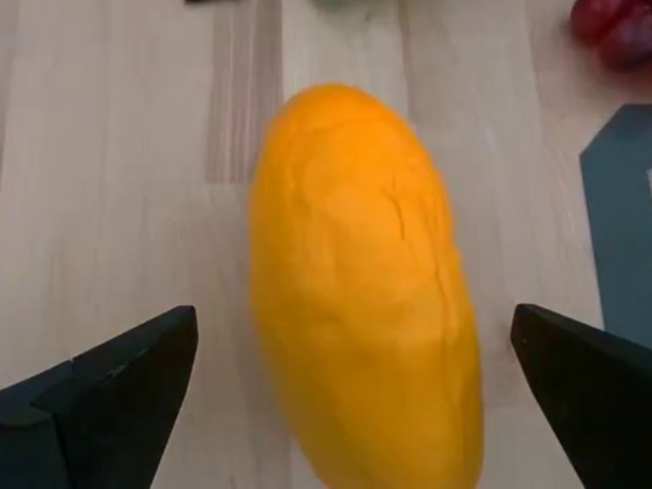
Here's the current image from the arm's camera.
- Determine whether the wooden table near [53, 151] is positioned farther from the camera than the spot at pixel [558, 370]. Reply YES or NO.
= YES
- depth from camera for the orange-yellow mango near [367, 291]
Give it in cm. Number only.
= 8.6
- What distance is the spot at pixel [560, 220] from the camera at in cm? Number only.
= 15.4
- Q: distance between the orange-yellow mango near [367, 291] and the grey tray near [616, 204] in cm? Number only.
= 12.0
